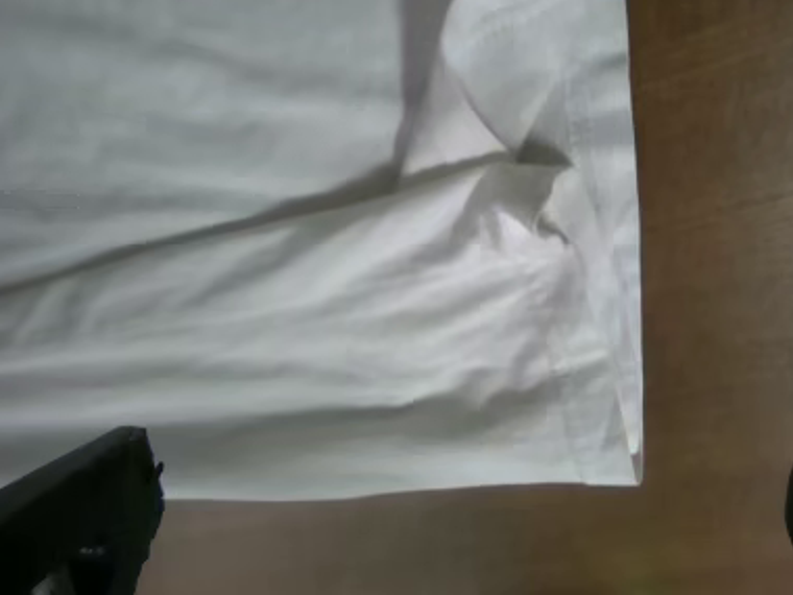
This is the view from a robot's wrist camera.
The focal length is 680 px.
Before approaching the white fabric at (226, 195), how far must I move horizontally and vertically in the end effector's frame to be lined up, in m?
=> 0.088m to the left, then 0.020m down
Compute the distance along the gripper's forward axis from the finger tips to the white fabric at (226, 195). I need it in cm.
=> approx. 14.7cm
